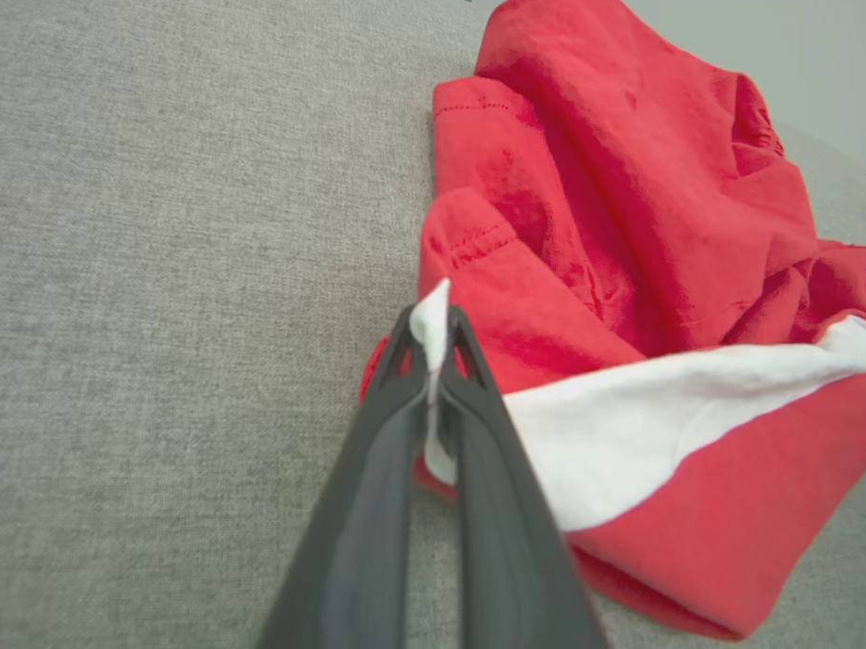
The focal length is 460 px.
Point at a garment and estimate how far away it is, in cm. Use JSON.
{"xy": [693, 332], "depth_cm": 14.7}
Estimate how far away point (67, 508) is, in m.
0.094
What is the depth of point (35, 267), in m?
0.115
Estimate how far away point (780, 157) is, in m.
0.210
